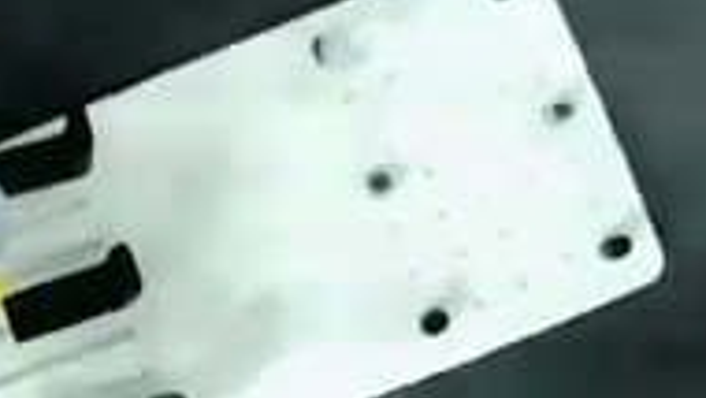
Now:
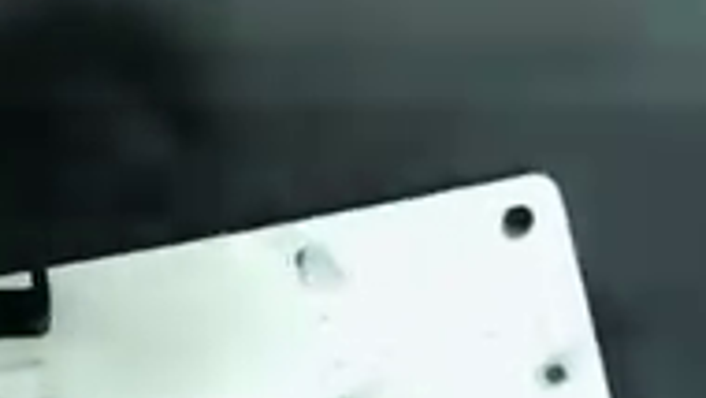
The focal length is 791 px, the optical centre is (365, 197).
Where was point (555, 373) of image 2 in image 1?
[562, 110]
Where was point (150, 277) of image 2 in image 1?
[181, 92]
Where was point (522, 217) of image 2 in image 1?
out of view
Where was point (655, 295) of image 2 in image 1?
[635, 35]
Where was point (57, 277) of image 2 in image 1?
[95, 112]
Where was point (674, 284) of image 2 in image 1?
[649, 23]
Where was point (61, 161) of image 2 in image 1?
[65, 10]
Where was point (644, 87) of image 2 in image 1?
out of view
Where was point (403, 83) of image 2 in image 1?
out of view
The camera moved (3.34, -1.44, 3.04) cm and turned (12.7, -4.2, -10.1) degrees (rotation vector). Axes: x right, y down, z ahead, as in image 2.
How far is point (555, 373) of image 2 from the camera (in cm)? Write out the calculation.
Match in image 1: (562, 110)
Lens distortion: too large to triangulate
Depth ≈ 28.7 cm
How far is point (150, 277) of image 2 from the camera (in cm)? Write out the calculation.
Match in image 1: (181, 92)
Lens distortion: small
With the camera's turn undone = (181, 92) rotated by (-12.7, 4.2, 10.1) degrees = (248, 243)
Parallax in x = 248 − 150 = 98 px
Pixels from centre = 248 − 365 = -117 px
Depth = (focal length × move right − pixels from centre × move ahead) / parallax = (791 × 3.34 − (-117) × 3.04) / 98 = (2641.94 − (-355.68)) / 98 = 2997.62 / 98 = 30.6 cm
